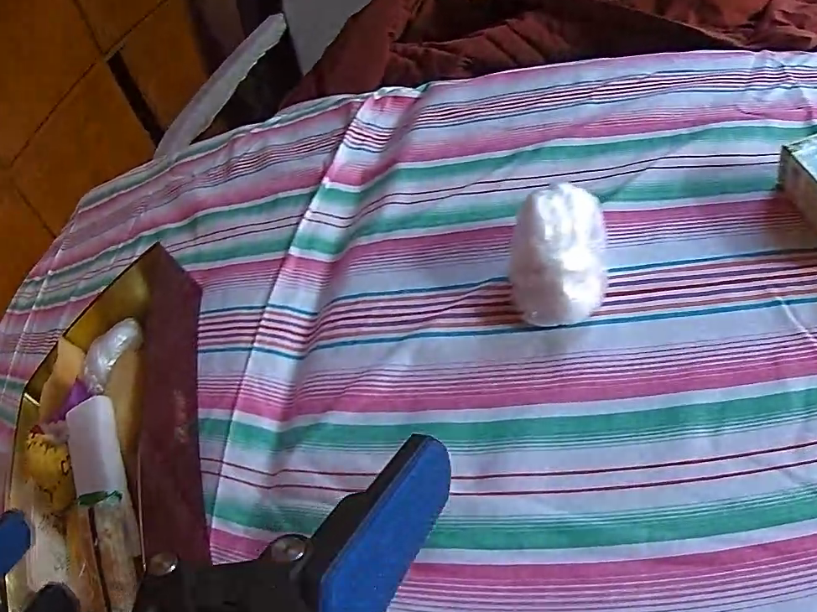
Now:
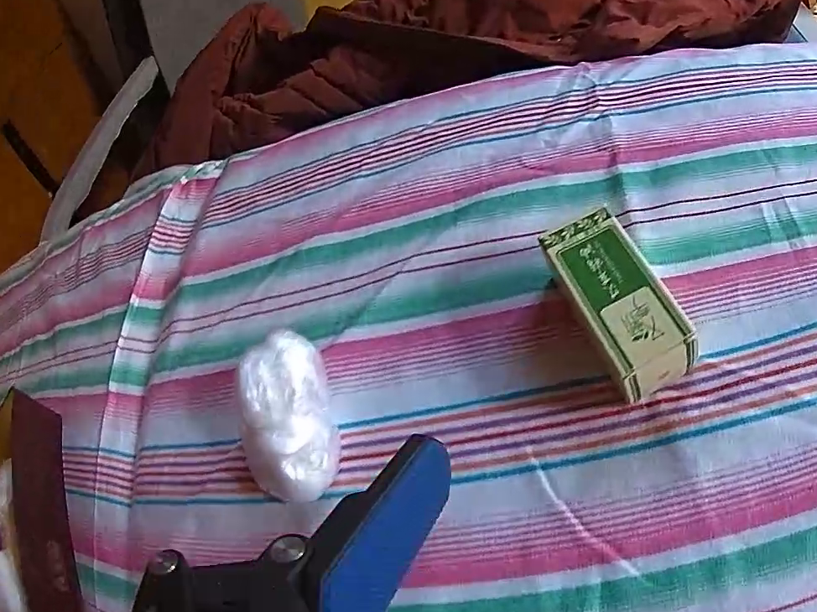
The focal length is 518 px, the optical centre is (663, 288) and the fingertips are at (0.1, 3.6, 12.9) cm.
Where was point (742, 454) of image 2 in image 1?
out of view
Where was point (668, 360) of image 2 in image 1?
out of view
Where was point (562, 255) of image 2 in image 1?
[803, 157]
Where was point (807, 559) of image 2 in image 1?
out of view
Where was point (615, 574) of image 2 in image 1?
out of view
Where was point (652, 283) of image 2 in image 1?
out of view
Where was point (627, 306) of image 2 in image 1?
out of view
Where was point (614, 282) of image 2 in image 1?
out of view
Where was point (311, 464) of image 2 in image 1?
[588, 288]
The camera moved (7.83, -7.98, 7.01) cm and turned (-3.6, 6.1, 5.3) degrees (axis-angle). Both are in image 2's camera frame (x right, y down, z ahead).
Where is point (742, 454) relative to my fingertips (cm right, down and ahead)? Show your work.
In image 1: out of view, so can't triangulate
Estimated depth: about 18.3 cm
Right of the camera: about 2.9 cm
Down from the camera: about 6.2 cm
From the fingertips = (right, down, depth) - fingertips = (2.9, 6.2, 18.3) - (0.1, 3.6, 12.9) = (2.8, 2.6, 5.4) cm
Between the fingers? no
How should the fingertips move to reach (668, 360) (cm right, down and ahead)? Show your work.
In image 1: out of view, so can't triangulate
Estimated depth: about 18.0 cm
Right of the camera = (x - centre x) * depth / focal length = (668 - 663) * 18.0 / 518 = 0.2 cm
Down from the camera = (y - centre y) * depth / focal length = (360 - 288) * 18.0 / 518 = 2.5 cm
From the fingertips = (right, down, depth) - fingertips = (0.2, 2.5, 18.0) - (0.1, 3.6, 12.9) = (0.1, -1.1, 5.1) cm
Between the fingers? no
